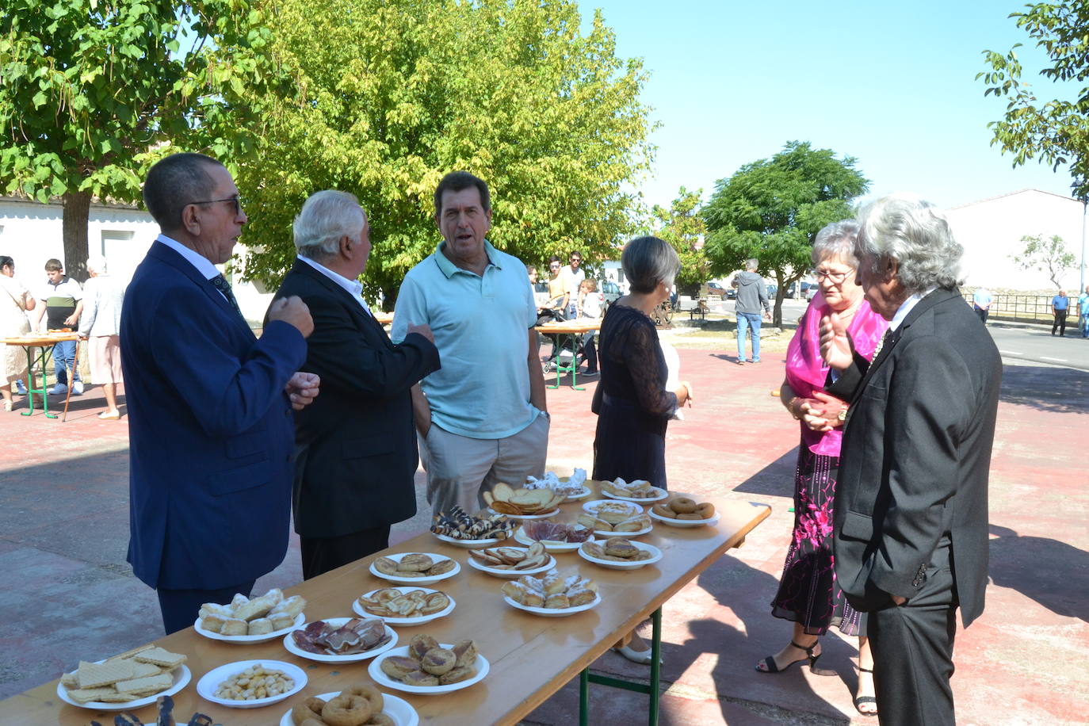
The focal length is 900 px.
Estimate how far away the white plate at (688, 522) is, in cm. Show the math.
Opposite edges: (647, 513), (720, 517)
Physical size: about 23.9 cm
Size in the image = sqrt((720 - 647)^2 + (517 - 513)^2) = 73 px
Depth = focal length * physical size / size in the image = 900 * 23.9 / 73 = 294.7 cm
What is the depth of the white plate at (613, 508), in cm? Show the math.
Opposite edges: (582, 506), (643, 508)
Physical size: about 20.8 cm
Size in the image = sqrt((643 - 582)^2 + (508 - 506)^2) = 61 px
Depth = focal length * physical size / size in the image = 900 * 20.8 / 61 = 306.9 cm
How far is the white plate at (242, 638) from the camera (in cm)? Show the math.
Opposite edges: (192, 628), (305, 622)
Physical size: about 24.3 cm
Size in the image = sqrt((305 - 192)^2 + (628 - 622)^2) = 113 px
Depth = focal length * physical size / size in the image = 900 * 24.3 / 113 = 193.5 cm
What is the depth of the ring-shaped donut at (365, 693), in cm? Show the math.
Opposite edges: (352, 686), (380, 714)
Physical size: about 7.3 cm
Size in the image = sqrt((380 - 352)^2 + (714 - 686)^2) = 40 px
Depth = focal length * physical size / size in the image = 900 * 7.3 / 40 = 164.2 cm
